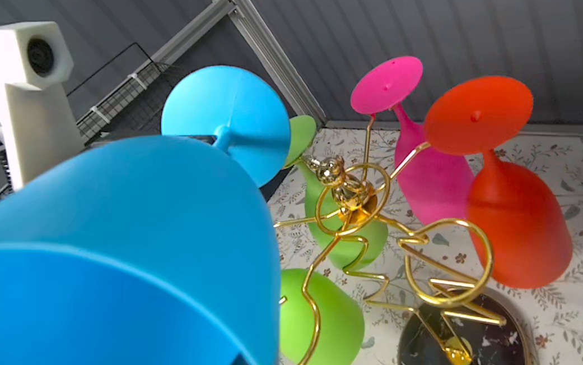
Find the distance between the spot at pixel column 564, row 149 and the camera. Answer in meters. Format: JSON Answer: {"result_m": 0.525}
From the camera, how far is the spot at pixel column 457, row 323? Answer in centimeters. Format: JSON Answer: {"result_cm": 46.1}
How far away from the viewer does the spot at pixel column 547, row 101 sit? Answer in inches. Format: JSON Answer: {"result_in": 22.2}
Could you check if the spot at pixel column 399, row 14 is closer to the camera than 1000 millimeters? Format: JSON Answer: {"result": true}
